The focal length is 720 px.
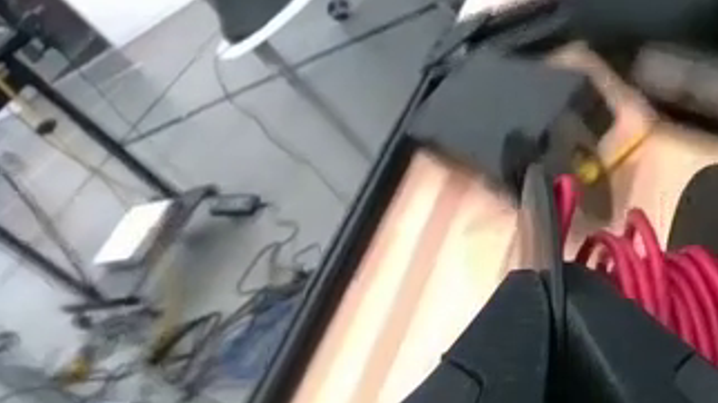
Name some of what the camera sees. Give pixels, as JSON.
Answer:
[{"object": "thin dark cord", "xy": [531, 219]}]

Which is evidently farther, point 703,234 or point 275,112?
point 275,112

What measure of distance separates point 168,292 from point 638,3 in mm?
2829

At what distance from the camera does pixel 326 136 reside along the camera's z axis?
112.49 inches

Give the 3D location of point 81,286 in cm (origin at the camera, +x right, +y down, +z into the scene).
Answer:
(-100.4, 30.9, 290.1)

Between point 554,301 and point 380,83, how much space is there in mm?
2839

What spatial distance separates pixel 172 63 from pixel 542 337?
5300mm

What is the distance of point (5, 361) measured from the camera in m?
2.519

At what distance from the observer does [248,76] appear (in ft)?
13.475

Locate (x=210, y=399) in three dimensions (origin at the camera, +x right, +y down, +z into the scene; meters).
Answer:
(-0.390, 0.539, 2.089)

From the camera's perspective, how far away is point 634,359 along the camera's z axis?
0.069 metres

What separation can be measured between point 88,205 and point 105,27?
265.7cm

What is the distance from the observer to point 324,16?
3.964 m

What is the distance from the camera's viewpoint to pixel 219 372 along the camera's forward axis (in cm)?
214.9

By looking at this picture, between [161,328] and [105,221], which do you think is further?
[105,221]

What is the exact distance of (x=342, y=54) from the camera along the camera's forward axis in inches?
135.09

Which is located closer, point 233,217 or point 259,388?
point 259,388

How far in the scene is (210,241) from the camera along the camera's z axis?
9.466 ft
